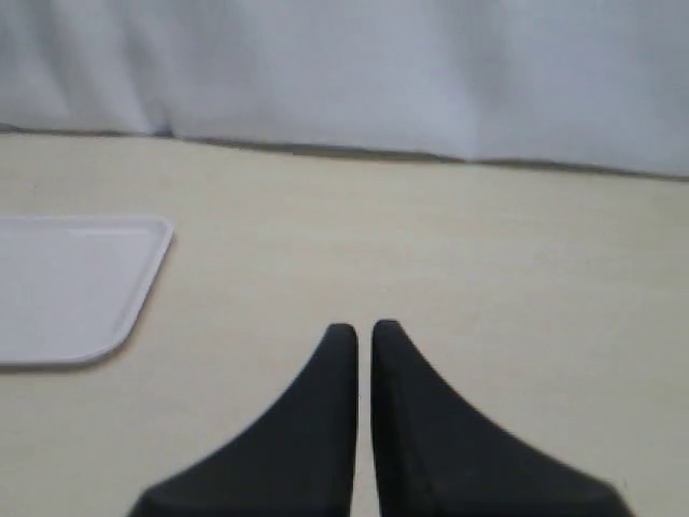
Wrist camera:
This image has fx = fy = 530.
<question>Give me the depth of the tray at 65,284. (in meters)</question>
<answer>Approx. 0.454m.</answer>
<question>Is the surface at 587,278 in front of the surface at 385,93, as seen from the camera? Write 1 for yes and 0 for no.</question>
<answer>1</answer>
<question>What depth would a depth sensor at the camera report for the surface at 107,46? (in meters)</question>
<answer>Approx. 0.632m.</answer>
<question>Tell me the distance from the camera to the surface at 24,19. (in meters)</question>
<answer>Approx. 0.622m.</answer>
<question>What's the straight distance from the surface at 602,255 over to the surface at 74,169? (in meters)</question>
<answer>Approx. 0.588m.</answer>
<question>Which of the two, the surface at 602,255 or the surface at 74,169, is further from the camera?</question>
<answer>The surface at 74,169.</answer>
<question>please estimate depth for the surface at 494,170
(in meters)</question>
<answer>Approx. 0.667m.</answer>
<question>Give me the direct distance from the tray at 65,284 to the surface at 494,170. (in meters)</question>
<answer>Approx. 0.492m.</answer>
